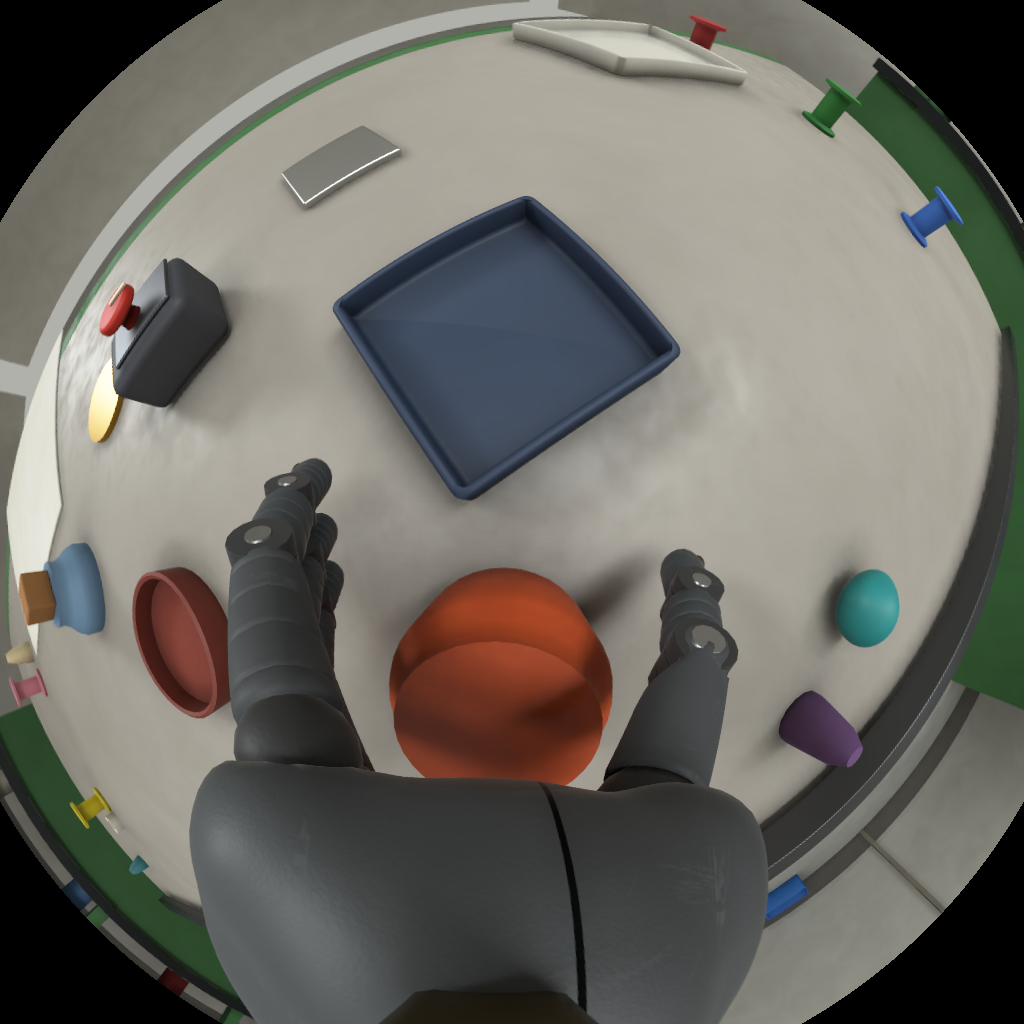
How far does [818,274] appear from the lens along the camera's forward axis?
168 mm

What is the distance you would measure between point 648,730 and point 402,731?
0.082 meters

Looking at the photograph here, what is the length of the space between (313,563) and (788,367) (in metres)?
0.279

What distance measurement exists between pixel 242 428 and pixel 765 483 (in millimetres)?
321

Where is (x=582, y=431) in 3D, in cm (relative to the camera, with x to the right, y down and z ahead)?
(3.5, -4.0, 17.2)

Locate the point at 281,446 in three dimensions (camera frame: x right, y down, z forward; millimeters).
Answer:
(-134, -38, 174)

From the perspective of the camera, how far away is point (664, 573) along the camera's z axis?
131 mm

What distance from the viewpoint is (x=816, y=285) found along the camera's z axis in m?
0.169

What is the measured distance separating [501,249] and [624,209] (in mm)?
100

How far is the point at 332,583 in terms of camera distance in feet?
0.420

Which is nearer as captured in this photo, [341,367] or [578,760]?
[578,760]

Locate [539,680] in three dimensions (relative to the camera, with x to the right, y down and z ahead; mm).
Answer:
(8, 51, 100)

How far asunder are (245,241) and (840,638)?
56.7cm

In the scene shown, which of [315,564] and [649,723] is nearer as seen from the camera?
[649,723]

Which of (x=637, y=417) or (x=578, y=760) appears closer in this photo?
(x=578, y=760)

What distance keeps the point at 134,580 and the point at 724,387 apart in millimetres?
470

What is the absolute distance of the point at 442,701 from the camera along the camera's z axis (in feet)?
0.328

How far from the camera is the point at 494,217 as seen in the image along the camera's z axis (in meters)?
0.150

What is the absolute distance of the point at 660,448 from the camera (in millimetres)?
172

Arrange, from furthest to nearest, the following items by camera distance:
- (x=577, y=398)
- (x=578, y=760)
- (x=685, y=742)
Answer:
(x=577, y=398) > (x=578, y=760) > (x=685, y=742)

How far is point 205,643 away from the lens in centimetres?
14.9

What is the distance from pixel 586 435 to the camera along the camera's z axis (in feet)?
0.566

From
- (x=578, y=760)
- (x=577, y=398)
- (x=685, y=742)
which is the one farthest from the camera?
(x=577, y=398)
